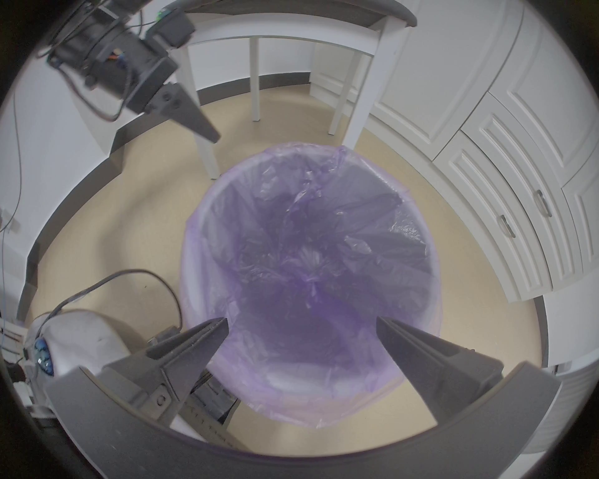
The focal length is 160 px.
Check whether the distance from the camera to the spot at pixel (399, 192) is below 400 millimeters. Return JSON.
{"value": true}
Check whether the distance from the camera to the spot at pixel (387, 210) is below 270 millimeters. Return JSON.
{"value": true}
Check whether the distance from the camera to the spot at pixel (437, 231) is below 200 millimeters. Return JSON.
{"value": false}
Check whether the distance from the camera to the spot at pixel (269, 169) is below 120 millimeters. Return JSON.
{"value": false}
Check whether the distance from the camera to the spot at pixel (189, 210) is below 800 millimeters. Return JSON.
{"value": true}
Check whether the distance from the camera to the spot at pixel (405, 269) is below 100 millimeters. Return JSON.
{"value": false}
